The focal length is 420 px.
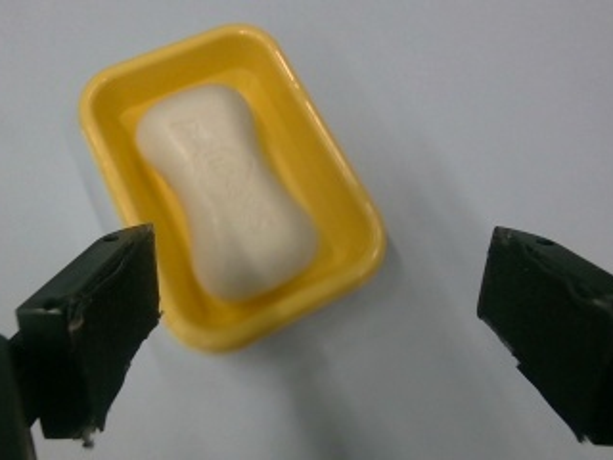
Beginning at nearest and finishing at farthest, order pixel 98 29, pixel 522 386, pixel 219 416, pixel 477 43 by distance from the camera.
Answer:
1. pixel 219 416
2. pixel 522 386
3. pixel 98 29
4. pixel 477 43

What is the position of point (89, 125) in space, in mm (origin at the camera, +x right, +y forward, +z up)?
(-91, 167, 44)

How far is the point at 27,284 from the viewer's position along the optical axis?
0.582 ft

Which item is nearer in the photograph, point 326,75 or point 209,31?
point 209,31

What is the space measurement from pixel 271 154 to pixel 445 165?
9.3 cm

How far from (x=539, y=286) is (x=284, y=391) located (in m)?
0.130

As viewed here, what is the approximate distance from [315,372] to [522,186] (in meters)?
0.146

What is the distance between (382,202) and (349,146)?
0.111 ft

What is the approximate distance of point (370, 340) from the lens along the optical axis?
0.193m

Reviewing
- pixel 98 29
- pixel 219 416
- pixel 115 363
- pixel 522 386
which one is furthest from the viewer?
pixel 98 29

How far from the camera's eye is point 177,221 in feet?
0.596

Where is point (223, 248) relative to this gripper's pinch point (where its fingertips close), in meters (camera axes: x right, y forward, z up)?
(-0.032, 0.041, 0.000)

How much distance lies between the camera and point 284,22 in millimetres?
236

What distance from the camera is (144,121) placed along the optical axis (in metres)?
0.168

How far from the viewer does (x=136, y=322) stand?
8.0 centimetres

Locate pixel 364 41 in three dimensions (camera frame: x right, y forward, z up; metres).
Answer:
(0.033, 0.240, 0.108)

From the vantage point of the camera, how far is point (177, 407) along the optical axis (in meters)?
0.173

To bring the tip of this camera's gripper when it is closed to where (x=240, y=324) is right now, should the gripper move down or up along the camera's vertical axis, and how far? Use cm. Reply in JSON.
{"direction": "down", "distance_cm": 2.8}

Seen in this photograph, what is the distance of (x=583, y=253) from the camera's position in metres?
0.221

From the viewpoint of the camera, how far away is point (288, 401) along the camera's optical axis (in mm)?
180

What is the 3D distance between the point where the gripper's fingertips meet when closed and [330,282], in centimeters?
5.0

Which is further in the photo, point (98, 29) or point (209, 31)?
point (98, 29)

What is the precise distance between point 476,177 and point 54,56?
0.760 feet

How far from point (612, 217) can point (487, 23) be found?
13.1cm

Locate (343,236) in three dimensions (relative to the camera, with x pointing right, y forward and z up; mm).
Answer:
(16, 185, -3)

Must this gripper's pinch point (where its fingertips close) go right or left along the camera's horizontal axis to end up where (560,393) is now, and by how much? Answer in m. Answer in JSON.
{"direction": "right", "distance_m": 0.043}

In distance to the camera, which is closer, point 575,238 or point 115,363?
point 115,363
